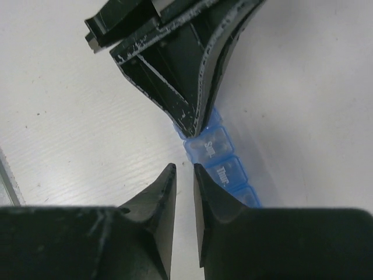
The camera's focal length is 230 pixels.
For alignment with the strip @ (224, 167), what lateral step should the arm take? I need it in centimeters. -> 3.4 centimeters to the right to line up with the strip @ (224, 167).
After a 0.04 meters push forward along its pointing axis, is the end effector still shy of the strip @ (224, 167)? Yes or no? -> no
